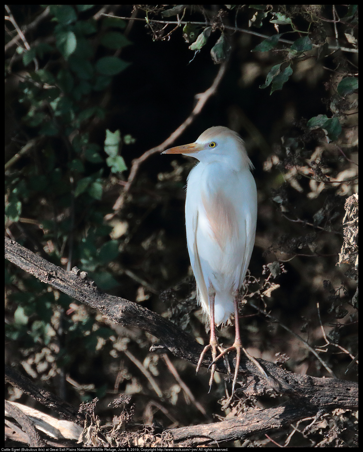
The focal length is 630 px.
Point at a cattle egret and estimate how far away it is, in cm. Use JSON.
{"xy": [220, 229], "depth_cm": 98.1}
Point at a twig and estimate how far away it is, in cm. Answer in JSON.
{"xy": [234, 29], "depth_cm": 96.1}
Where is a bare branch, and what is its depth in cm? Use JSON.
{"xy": [184, 340], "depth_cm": 87.0}
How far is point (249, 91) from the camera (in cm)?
126.8
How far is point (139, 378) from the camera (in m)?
1.294
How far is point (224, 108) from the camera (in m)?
1.315
